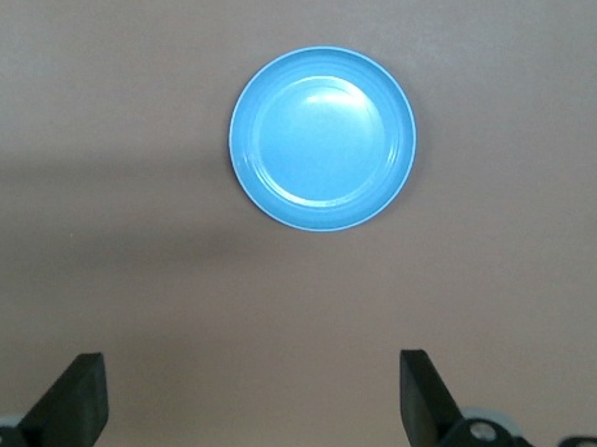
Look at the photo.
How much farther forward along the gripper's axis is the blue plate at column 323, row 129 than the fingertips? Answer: 393 mm
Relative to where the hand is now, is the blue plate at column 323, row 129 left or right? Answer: Right
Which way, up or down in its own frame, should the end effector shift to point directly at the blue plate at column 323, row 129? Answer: Up
